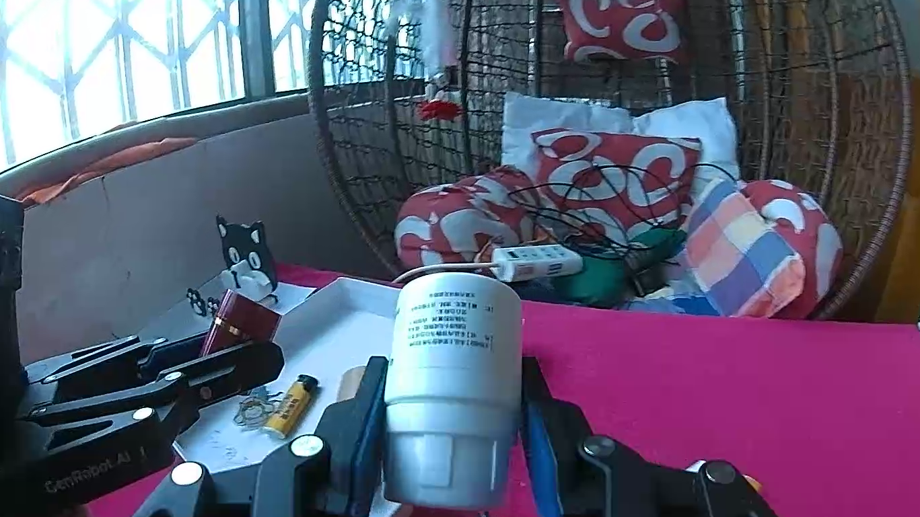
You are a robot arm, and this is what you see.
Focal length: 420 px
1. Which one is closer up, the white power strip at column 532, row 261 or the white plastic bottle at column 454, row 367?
the white plastic bottle
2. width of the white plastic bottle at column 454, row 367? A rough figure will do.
I'd put it at 0.03 metres.
